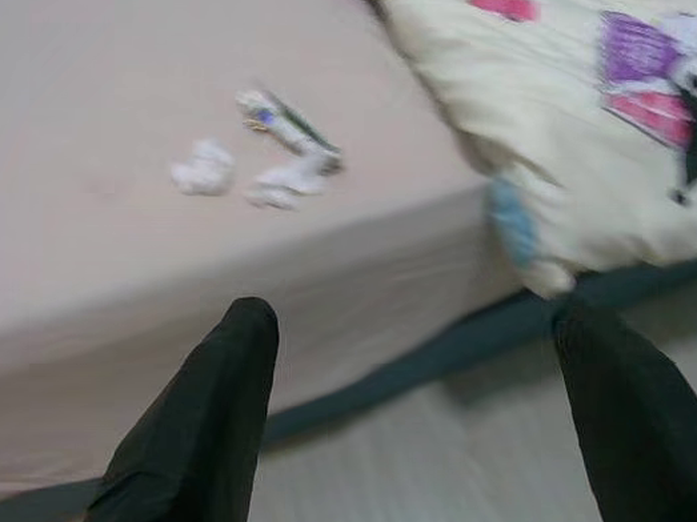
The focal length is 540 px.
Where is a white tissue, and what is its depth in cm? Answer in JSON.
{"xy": [205, 173], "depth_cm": 53.8}
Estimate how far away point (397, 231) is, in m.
0.54
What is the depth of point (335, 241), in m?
0.53
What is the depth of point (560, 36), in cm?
60.3
